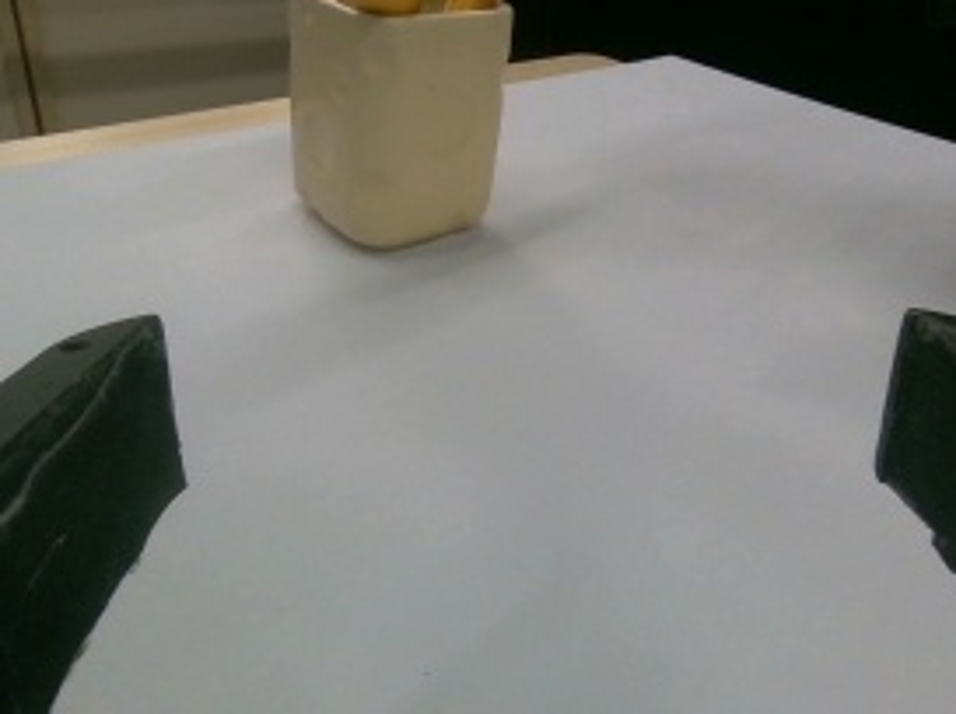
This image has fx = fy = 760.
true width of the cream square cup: 3.8 inches
